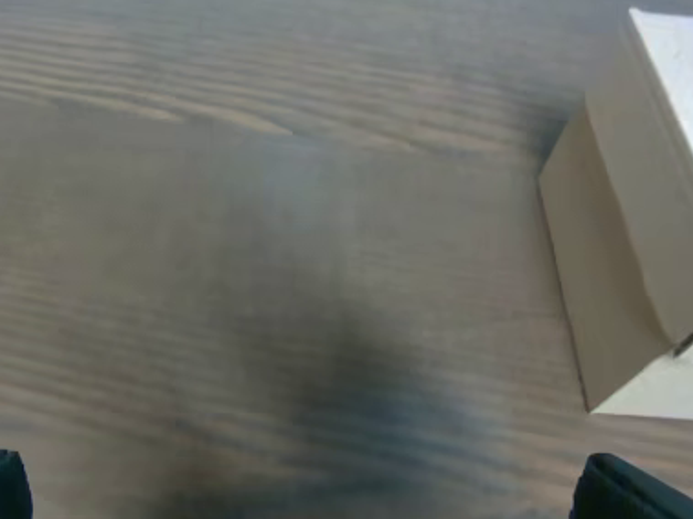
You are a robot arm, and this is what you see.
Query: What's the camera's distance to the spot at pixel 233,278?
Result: 27.3 centimetres.
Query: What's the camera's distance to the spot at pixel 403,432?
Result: 24.0 centimetres.
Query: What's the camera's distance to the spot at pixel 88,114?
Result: 32.5 centimetres.
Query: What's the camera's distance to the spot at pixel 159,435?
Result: 22.7 centimetres.
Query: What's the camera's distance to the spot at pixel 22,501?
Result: 9.1 centimetres.
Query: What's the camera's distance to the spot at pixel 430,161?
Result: 33.1 centimetres.
